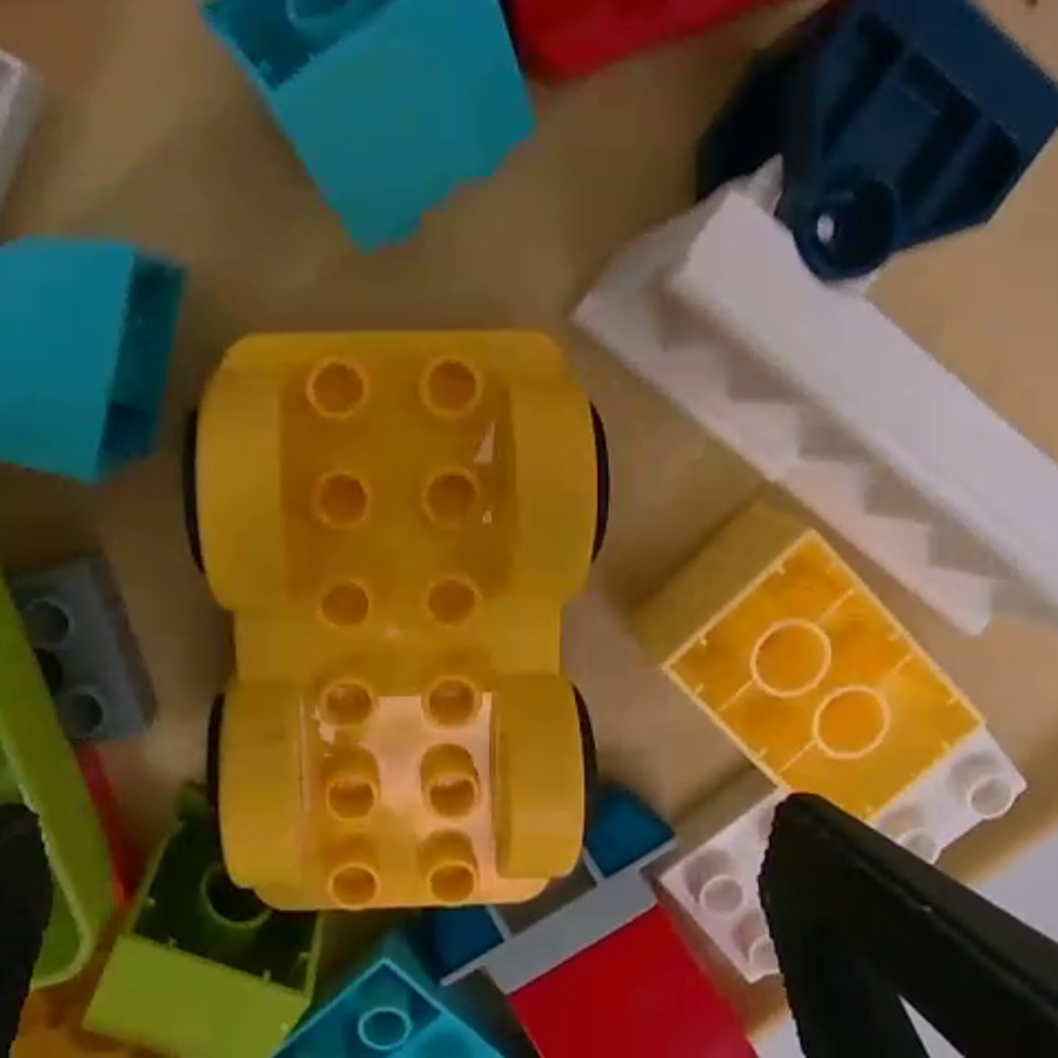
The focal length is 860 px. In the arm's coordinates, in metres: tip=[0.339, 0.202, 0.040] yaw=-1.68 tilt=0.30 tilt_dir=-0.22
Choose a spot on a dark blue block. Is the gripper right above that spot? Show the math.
Dark blue block: pixel (926, 133)
Where the gripper would land: (398, 708)
Offset right in the image ≈ 0.071 m
Offset up in the image ≈ 0.084 m
Image right, in the arm's axes = (cos(yaw), sin(yaw)) = (cos(-1.68), sin(-1.68)) = (-0.109, -0.994)
Image up, in the arm's axes = (-sin(yaw), cos(yaw)) = (0.994, -0.109)
Move = offset right × image right + offset up × image up = 0.071 × (-0.109, -0.994) + 0.084 × (0.994, -0.109) = (0.076, -0.080) m
New position = tip + move = (0.339, 0.202) + (0.076, -0.080) = (0.415, 0.122) m
Distance to move = √(0.076² + (-0.080)²) = 0.110 m
Lined up (within 0.02 m)? 0.110 ≥ 0.02, so no
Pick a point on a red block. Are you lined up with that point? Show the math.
Red block: pixel (629, 995)
Where the gripper would land: (398, 708)
Offset right in the image ≈ 0.040 m
Offset up in the image ≈ -0.055 m
Image right, in the arm's axes = (cos(yaw), sin(yaw)) = (cos(-1.68), sin(-1.68)) = (-0.109, -0.994)
Image up, in the arm's axes = (-sin(yaw), cos(yaw)) = (0.994, -0.109)
Move = offset right × image right + offset up × image up = 0.040 × (-0.109, -0.994) + (-0.055) × (0.994, -0.109) = (-0.059, -0.034) m
New position = tip + move = (0.339, 0.202) + (-0.059, -0.034) = (0.280, 0.168) m
Distance to move = √((-0.059)² + (-0.034)²) = 0.068 m
Lined up (within 0.02 m)? 0.068 ≥ 0.02, so no
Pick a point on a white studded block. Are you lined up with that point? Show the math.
White studded block: pixel (948, 805)
Where the gripper would land: (398, 708)
Offset right in the image ≈ 0.104 m
Offset up in the image ≈ -0.027 m
Image right, in the arm's axes = (cos(yaw), sin(yaw)) = (cos(-1.68), sin(-1.68)) = (-0.109, -0.994)
Image up, in the arm's axes = (-sin(yaw), cos(yaw)) = (0.994, -0.109)
Move = offset right × image right + offset up × image up = 0.104 × (-0.109, -0.994) + (-0.027) × (0.994, -0.109) = (-0.038, -0.100) m
New position = tip + move = (0.339, 0.202) + (-0.038, -0.100) = (0.301, 0.102) m
Distance to move = √((-0.038)² + (-0.100)²) = 0.107 m
Lined up (within 0.02 m)? 0.107 ≥ 0.02, so no
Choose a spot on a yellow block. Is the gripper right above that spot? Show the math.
Yellow block: pixel (794, 664)
Where the gripper would land: (398, 708)
Offset right in the image ≈ 0.066 m
Offset up in the image ≈ 0.005 m
Image right, in the arm's axes = (cos(yaw), sin(yaw)) = (cos(-1.68), sin(-1.68)) = (-0.109, -0.994)
Image up, in the arm's axes = (-sin(yaw), cos(yaw)) = (0.994, -0.109)
Move = offset right × image right + offset up × image up = 0.066 × (-0.109, -0.994) + 0.005 × (0.994, -0.109) = (-0.002, -0.066) m
New position = tip + move = (0.339, 0.202) + (-0.002, -0.066) = (0.337, 0.136) m
Distance to move = √((-0.002)² + (-0.066)²) = 0.066 m
Lined up (within 0.02 m)? 0.066 ≥ 0.02, so no
